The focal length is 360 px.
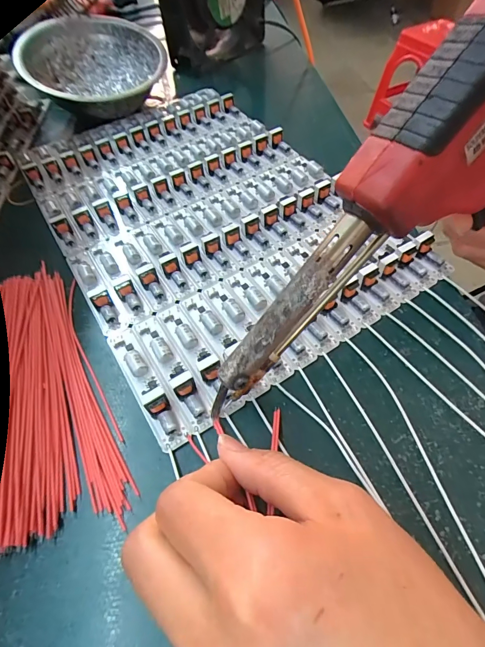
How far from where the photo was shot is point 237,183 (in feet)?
0.914

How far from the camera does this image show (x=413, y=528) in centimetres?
14.4

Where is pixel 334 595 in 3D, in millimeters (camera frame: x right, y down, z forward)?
(21, 62, 83)

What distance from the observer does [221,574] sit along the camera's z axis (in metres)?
0.087

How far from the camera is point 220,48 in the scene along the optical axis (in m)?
0.423

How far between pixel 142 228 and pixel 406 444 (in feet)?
0.693

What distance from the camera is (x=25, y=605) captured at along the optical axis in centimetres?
13.8

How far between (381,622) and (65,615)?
0.119 metres

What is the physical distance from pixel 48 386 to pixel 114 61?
37.4cm

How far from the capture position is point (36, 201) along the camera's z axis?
283mm

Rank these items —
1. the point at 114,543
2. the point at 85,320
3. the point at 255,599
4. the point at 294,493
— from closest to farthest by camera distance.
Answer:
the point at 255,599, the point at 294,493, the point at 114,543, the point at 85,320

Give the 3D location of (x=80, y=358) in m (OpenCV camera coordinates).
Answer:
(-0.088, 0.019, 0.197)

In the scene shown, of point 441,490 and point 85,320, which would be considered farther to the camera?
point 85,320

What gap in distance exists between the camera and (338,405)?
6.92 inches

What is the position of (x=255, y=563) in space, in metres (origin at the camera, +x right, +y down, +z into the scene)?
(0.003, 0.056, 0.085)

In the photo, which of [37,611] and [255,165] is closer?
[37,611]

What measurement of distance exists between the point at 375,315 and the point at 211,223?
125mm

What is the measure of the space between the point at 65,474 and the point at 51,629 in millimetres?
55

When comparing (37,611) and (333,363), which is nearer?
(37,611)

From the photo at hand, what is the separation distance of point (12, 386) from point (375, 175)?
0.631ft

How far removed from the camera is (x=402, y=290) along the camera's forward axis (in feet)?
0.689

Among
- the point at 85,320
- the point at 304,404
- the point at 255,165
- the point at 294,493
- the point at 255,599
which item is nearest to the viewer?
the point at 255,599

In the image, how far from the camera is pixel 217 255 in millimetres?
229
